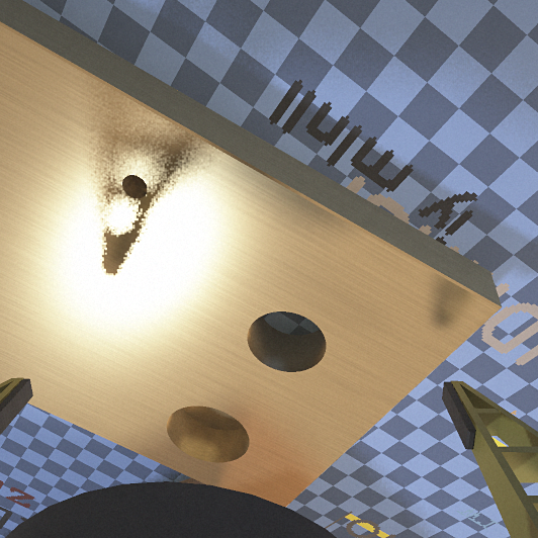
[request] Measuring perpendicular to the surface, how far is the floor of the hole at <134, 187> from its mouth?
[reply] around 0.2 in
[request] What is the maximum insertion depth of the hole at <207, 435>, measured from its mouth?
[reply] around 0.5 in
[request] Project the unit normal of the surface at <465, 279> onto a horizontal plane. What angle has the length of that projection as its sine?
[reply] around 90°
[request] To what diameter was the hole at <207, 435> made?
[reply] around 1.1 in
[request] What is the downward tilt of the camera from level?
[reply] around 55°
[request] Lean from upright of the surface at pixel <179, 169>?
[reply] around 90°
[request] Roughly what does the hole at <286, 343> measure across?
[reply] around 0.9 in
